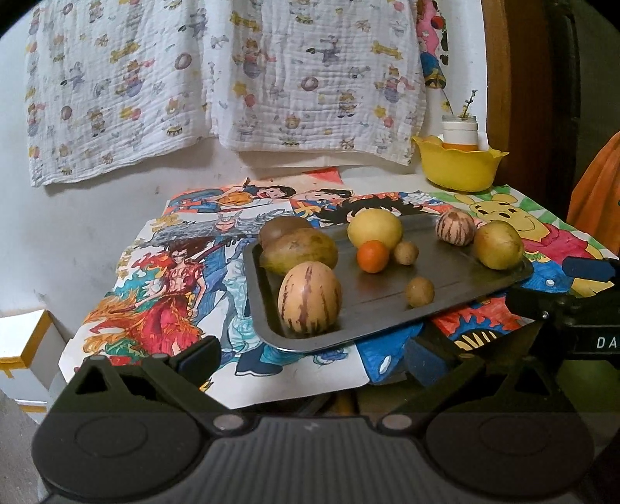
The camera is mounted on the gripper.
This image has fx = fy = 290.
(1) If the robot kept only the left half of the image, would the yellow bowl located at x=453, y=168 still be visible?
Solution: no
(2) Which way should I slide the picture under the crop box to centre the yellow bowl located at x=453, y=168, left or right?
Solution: left
